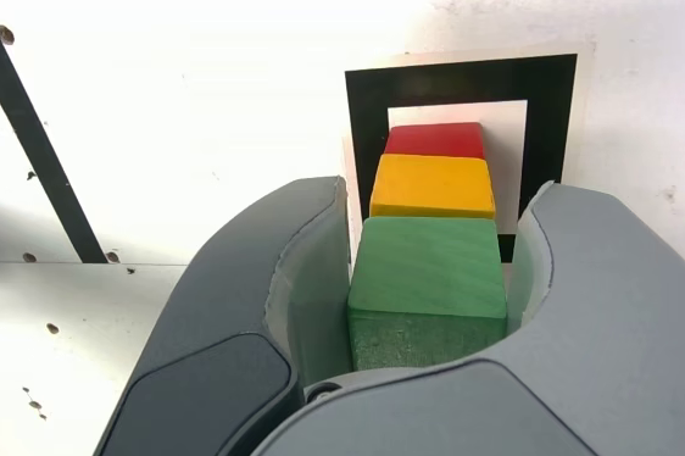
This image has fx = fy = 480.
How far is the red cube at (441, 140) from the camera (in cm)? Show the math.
Real span ~ 3.9 cm
Edge pixels: (388, 140), (482, 140)
Apparent span = 482 - 388 = 94 px
Depth = focal length * real span / apparent span = 480 * 3.9 / 94 = 19.9 cm
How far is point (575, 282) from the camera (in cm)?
7.2
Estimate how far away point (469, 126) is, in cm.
21.2
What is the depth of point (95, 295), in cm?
32.4
